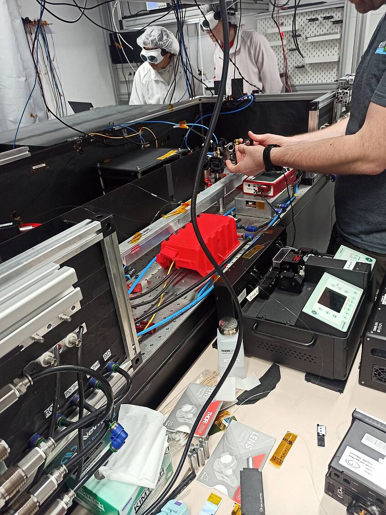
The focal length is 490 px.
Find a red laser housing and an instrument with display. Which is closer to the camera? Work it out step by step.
Red laser housing: pixel (191, 248), depth ~ 142.2 cm
Instrument with display: pixel (309, 312), depth ~ 124.3 cm
Depths: 124.3 < 142.2
Closer: instrument with display
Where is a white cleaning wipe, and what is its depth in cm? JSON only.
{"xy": [138, 447], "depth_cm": 109.1}
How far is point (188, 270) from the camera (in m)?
1.505
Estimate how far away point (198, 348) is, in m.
1.416
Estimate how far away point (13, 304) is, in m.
0.844
